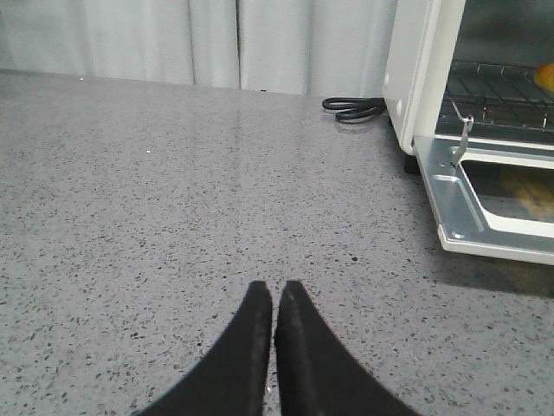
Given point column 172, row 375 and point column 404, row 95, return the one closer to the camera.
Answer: point column 172, row 375
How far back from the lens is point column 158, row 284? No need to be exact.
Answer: about 0.25 m
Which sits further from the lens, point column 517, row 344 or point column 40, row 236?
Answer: point column 40, row 236
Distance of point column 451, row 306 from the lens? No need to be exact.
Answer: about 0.25 m
